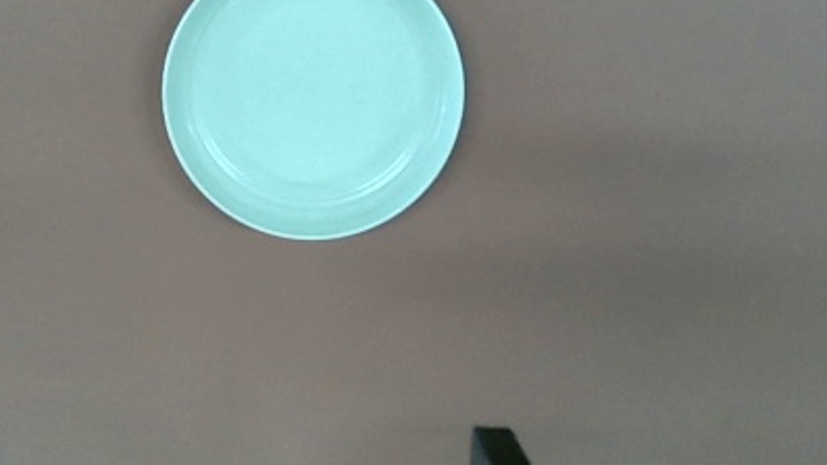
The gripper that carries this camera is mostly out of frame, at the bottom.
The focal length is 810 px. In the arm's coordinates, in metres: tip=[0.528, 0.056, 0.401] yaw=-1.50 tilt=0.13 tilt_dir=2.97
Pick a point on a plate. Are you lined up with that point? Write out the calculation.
Plate: pixel (315, 80)
Spot straight below the gripper: (290, 100)
Gap right in the picture ≈ 0.017 m
Gap up in the picture ≈ 0.014 m
Picture right, in the arm's axes = (cos(yaw), sin(yaw)) = (cos(-1.50), sin(-1.50)) = (0.071, -0.997)
Picture up, in the arm's axes = (-sin(yaw), cos(yaw)) = (0.997, 0.071)
Move = gap right * picture right + gap up * picture up = 0.017 * (0.071, -0.997) + 0.014 * (0.997, 0.071) = (0.015, -0.016) m
Goal = tip + move = (0.528, 0.056) + (0.015, -0.016) = (0.543, 0.040) m
Length of the move = sqrt(0.015^2 + (-0.016)^2) = 0.022 m
Lined up (within 0.02 m)? 0.022 >= 0.02, so no
